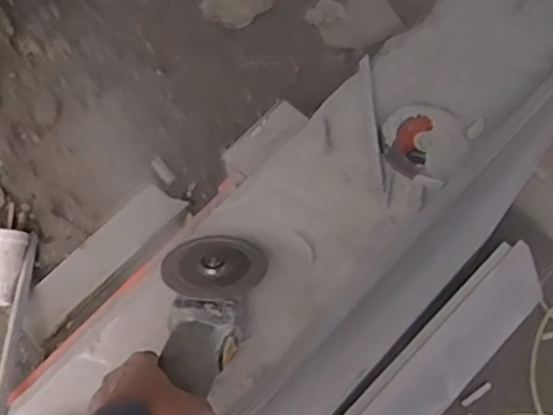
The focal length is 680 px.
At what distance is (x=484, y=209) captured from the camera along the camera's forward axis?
139.9cm

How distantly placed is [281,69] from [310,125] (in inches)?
10.28

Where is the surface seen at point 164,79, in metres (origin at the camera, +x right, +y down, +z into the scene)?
(-0.173, -0.195, 1.033)

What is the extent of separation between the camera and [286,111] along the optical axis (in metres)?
0.88

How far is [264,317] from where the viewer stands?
2.326 feet

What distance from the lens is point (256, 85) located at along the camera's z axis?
1.04 meters

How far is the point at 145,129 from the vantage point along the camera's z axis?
980mm

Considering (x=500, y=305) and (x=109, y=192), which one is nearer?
(x=109, y=192)

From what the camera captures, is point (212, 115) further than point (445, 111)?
Yes

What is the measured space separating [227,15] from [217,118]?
209 mm

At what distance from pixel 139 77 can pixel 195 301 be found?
504mm

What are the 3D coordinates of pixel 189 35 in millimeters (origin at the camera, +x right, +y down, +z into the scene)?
(-140, -272, 1078)

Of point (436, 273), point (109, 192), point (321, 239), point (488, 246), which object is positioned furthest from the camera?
point (488, 246)

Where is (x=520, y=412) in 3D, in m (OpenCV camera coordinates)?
(0.576, 0.488, 1.637)

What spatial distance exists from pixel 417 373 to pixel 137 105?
94.9cm

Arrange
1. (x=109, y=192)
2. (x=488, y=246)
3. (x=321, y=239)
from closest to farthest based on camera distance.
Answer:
(x=321, y=239) → (x=109, y=192) → (x=488, y=246)

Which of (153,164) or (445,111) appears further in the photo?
(153,164)

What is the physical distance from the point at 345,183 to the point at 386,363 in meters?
0.81

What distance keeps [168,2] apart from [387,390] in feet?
3.15

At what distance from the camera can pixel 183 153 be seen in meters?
0.95

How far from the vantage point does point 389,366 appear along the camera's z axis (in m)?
1.51

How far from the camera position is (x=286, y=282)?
2.399 feet

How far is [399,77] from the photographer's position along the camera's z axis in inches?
33.63
